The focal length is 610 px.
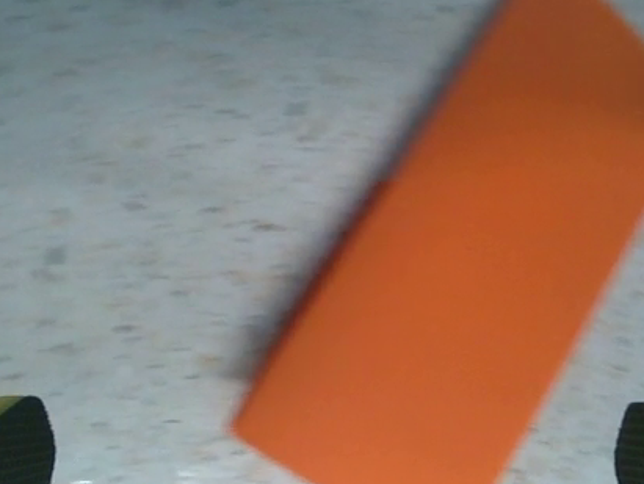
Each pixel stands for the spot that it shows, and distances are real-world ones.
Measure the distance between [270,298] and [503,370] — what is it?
0.088 meters

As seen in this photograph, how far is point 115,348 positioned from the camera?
0.188m

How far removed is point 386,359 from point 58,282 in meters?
0.104

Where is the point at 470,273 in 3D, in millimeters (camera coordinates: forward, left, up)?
(211, -51, -11)

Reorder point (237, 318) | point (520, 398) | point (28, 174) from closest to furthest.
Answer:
point (28, 174)
point (237, 318)
point (520, 398)

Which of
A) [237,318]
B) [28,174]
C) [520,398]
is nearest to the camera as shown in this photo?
[28,174]

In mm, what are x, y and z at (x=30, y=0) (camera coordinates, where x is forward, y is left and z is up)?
(170, 84, 69)

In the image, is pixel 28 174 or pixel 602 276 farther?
pixel 602 276

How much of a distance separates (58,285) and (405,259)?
0.107 metres

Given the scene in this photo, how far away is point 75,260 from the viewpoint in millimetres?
182

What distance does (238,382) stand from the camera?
0.199m

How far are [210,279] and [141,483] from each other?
0.067 metres

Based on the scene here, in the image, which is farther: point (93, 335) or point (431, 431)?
point (431, 431)

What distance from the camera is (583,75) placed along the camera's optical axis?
21.7cm

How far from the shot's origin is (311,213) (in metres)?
0.199

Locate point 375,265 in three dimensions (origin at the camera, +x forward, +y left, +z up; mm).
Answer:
(197, -17, -7)

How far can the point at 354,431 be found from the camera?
0.643 feet

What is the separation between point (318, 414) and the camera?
19.1 centimetres

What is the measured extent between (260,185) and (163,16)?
5.9 cm

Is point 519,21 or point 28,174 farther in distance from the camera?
point 519,21

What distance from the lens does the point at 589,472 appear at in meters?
0.239

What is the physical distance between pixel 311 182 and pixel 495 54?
78 mm

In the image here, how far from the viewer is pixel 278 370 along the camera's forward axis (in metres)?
0.187
